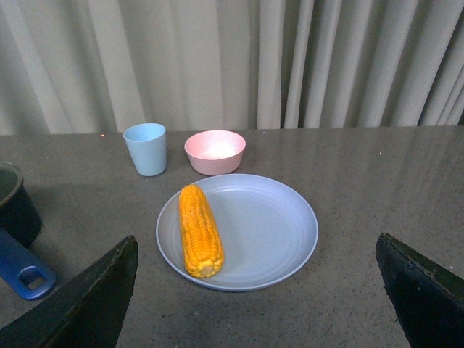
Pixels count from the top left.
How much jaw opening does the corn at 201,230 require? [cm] 4.7
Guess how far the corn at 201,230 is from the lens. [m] 0.358
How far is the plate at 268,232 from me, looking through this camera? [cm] 41.1
